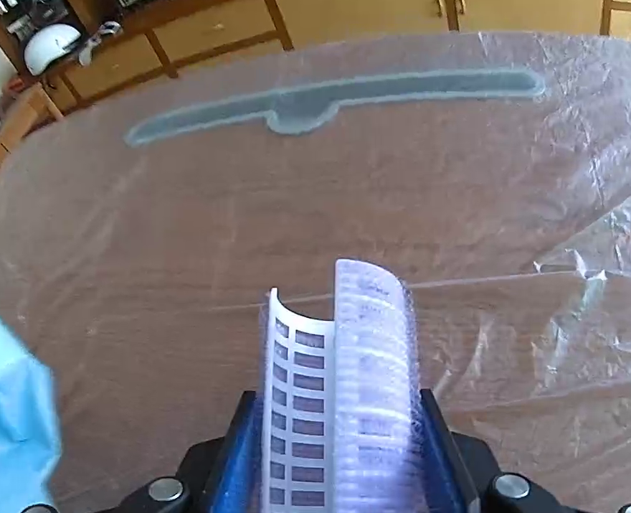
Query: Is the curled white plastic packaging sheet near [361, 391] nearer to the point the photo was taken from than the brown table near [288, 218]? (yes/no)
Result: yes
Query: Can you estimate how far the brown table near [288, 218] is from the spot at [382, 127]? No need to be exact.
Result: 7 cm
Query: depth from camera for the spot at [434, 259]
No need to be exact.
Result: 16 cm
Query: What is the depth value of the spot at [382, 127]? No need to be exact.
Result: 21 cm
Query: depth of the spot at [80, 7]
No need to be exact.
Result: 149 cm
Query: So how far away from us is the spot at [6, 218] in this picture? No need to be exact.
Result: 30 cm
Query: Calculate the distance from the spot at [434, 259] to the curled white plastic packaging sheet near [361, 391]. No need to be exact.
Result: 7 cm
